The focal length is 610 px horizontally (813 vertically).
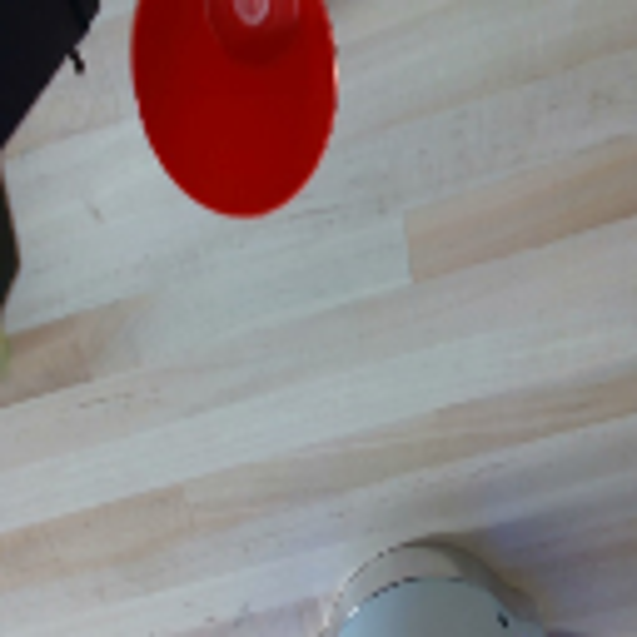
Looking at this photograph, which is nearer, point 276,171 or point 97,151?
point 276,171

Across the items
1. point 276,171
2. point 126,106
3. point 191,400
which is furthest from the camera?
point 191,400

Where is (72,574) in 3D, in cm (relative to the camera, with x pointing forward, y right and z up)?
(43.6, -17.4, -13.6)

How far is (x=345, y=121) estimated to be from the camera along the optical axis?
0.31m

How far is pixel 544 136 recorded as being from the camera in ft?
1.02

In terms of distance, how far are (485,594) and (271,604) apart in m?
0.15

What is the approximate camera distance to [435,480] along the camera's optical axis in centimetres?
40.4

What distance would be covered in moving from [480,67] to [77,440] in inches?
11.33

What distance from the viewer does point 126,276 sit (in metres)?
0.34

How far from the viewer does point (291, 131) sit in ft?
0.84

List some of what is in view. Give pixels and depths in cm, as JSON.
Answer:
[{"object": "red cup", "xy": [236, 97], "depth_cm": 28.1}]

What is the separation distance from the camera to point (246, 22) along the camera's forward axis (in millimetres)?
290

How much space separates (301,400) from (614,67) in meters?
0.21

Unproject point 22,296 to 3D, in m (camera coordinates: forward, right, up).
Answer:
(0.347, -0.166, 0.009)

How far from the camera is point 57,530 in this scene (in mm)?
420

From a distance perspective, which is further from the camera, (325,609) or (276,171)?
(325,609)

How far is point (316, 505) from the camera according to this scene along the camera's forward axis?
1.352ft

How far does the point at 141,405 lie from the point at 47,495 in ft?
0.29
